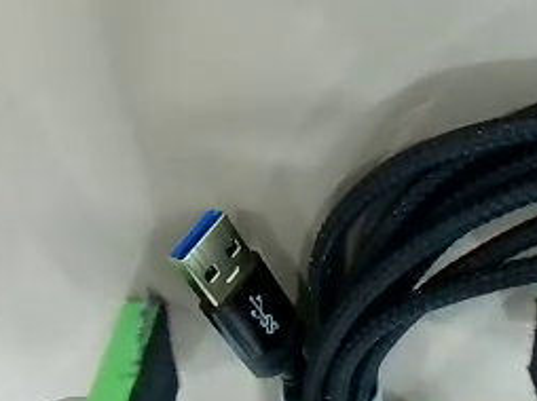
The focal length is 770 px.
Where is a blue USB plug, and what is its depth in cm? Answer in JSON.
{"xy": [233, 288], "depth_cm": 13.0}
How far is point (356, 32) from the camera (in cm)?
11.9
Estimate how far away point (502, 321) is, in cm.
15.2
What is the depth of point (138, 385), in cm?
11.6
